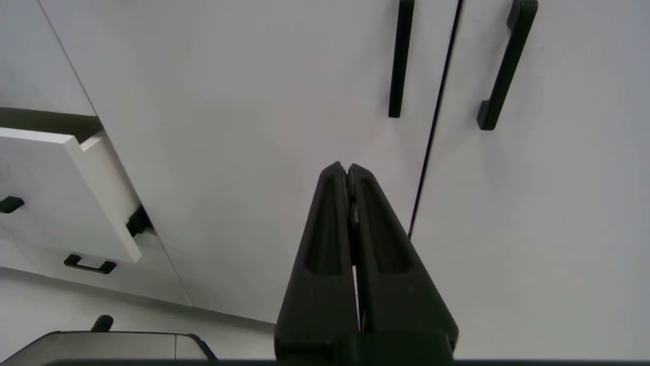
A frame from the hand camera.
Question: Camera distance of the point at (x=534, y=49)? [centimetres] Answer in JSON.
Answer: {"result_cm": 24.4}

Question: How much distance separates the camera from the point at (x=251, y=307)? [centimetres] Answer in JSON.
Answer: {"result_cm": 60.4}

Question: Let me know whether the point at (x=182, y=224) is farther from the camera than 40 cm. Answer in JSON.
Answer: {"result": true}

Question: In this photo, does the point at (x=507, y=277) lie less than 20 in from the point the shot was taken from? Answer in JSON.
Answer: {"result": true}

